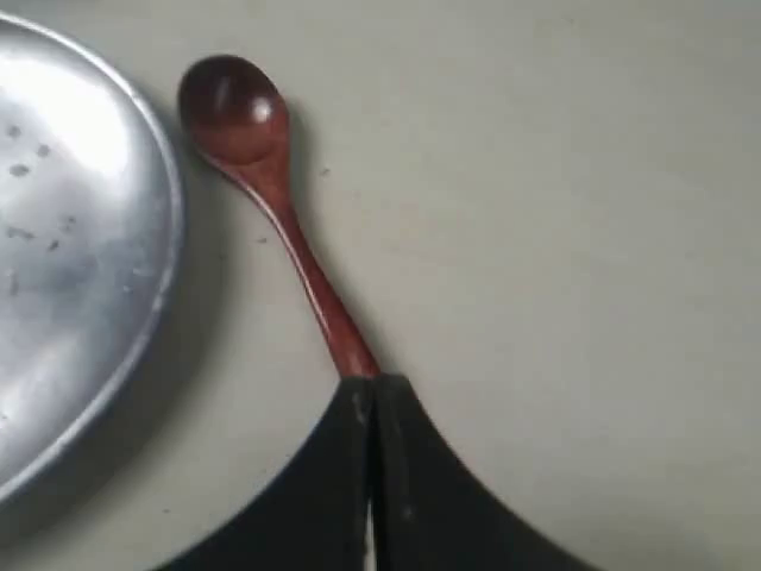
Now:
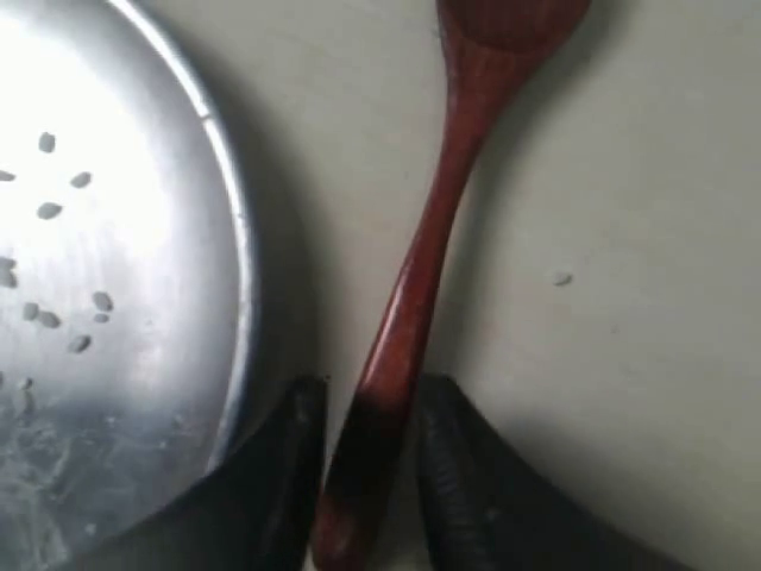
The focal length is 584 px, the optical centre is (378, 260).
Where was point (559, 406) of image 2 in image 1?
[335, 238]
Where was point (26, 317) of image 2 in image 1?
out of view
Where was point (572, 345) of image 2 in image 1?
[338, 206]
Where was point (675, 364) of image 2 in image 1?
[397, 209]
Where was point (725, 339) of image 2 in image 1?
[421, 194]
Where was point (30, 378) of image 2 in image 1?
out of view
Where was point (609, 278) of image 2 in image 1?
[353, 171]
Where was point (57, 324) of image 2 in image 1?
out of view
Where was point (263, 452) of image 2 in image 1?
on the gripper
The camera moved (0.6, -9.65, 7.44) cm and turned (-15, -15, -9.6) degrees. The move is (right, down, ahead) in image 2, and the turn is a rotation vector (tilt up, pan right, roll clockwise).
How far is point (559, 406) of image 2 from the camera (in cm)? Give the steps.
Same point in image 1: (335, 238)
Lens distortion: small
Without the rotation = (335, 238) rotated by (15, 15, 9.6) degrees = (509, 84)
Shift in y = 84 - 406 = -322 px
Pixels from centre = 84 - 260 = -176 px
Depth = (focal length × move down - pixels from centre × move ahead) / shift = (584 × (-9.65) - (-176) × 7.44) / (-322) = (-5635.6 - (-1309.44)) / (-322) = -4326.16 / (-322) = 13.4 cm
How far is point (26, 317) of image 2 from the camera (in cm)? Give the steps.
Same point in image 1: out of view, so can't triangulate
Estimated depth ≈ 13.2 cm
